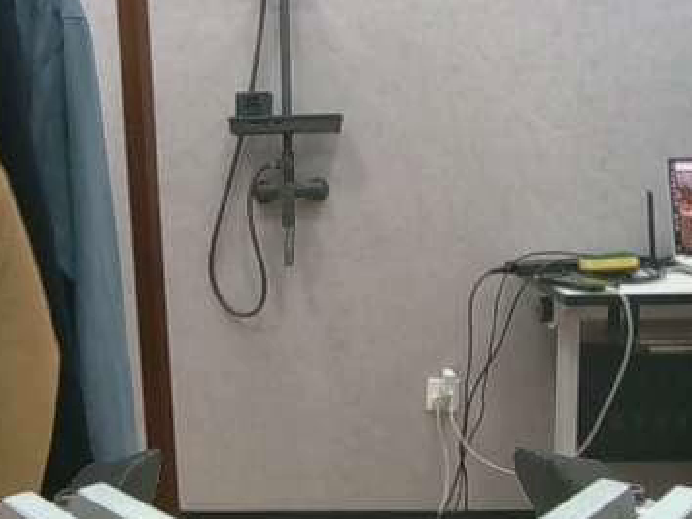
<question>How far away from the viewer does point (210, 411) sit?</question>
<answer>2.0 m</answer>
<question>Checking: how far is point (562, 331) from my camera right now?</question>
<answer>1.8 m</answer>
<question>For this image, determine the depth of point (242, 138).</question>
<answer>2.0 m</answer>
<question>What is the distance between the camera and point (385, 255)?</question>
<answer>2.0 m</answer>
<question>What's the distance from my viewpoint to point (543, 345)?</question>
<answer>2.0 m</answer>
